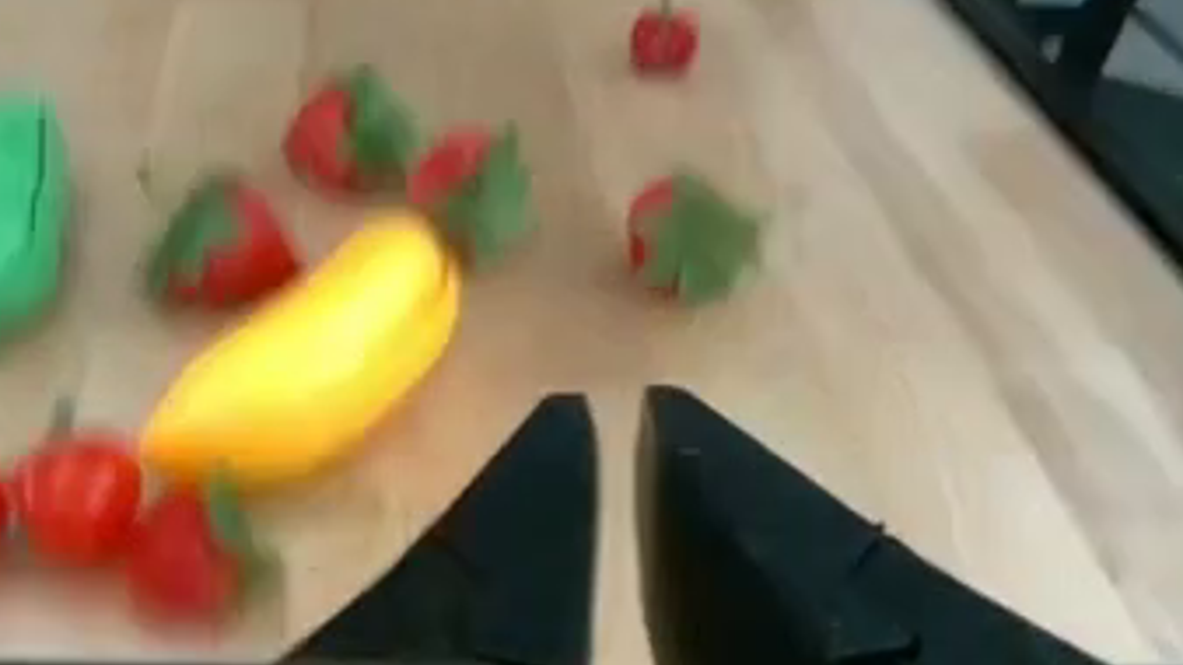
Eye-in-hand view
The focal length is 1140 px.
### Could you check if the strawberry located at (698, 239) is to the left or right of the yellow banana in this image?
right

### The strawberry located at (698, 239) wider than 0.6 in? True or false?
True.

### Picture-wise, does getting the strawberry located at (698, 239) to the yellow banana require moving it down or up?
down

